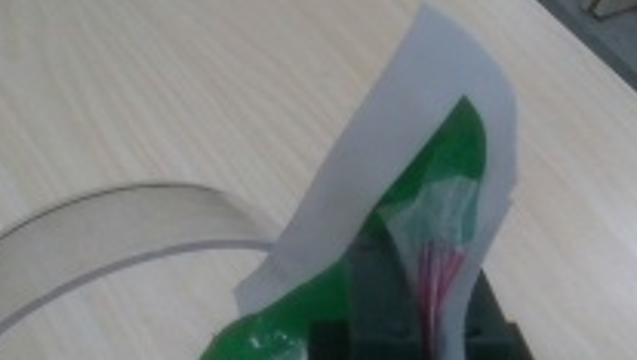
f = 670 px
the depth at the spot at pixel 90,81? No need to be exact.
About 14 inches.
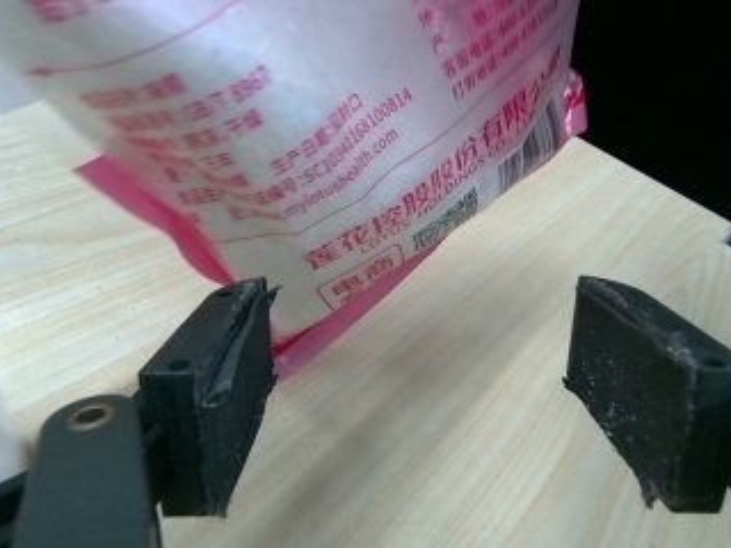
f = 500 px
the depth at the spot at pixel 389,521? No need to be exact.
About 5 inches.
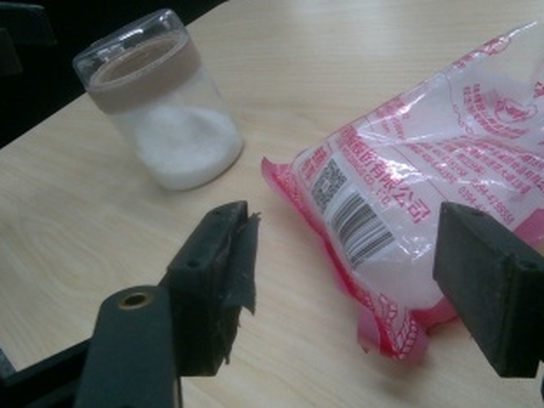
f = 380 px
the depth at the bag at 462,159? No need to be exact.
About 6 inches.
